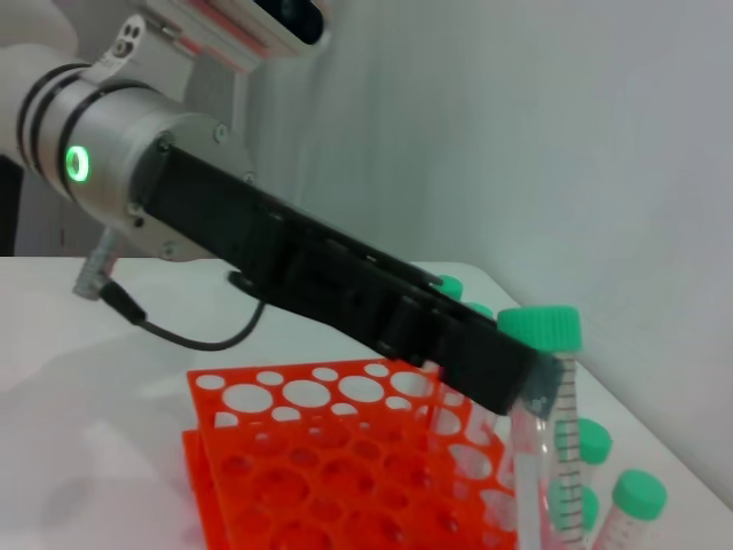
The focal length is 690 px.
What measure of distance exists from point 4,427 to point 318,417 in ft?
0.593

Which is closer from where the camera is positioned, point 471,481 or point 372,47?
point 471,481

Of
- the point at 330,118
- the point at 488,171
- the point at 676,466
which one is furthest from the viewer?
the point at 330,118

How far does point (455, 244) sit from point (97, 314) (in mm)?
410

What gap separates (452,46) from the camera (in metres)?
0.797

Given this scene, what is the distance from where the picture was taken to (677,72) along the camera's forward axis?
52.0 centimetres

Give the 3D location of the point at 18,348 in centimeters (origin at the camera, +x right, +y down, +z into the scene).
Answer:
(-23.6, 4.8, 46.5)

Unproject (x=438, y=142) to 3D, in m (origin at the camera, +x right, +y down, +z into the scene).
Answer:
(0.076, -0.160, 0.826)

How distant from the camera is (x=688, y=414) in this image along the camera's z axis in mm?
510

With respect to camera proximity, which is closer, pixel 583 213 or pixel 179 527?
pixel 179 527

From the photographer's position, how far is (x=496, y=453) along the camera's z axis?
1.259ft

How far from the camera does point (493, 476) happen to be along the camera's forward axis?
1.224 feet

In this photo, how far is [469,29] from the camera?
30.23 inches

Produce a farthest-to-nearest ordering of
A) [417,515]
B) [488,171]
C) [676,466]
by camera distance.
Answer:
[488,171], [676,466], [417,515]

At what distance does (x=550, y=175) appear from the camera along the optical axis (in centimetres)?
64.4

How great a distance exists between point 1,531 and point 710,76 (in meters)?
0.519

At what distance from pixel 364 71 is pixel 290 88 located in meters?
0.330

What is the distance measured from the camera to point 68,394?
0.436 metres

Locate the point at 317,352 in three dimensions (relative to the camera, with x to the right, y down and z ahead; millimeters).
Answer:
(-44, 59, 536)

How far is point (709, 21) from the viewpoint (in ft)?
1.627

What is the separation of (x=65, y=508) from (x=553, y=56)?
537 millimetres

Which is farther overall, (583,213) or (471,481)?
(583,213)

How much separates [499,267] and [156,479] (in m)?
0.429
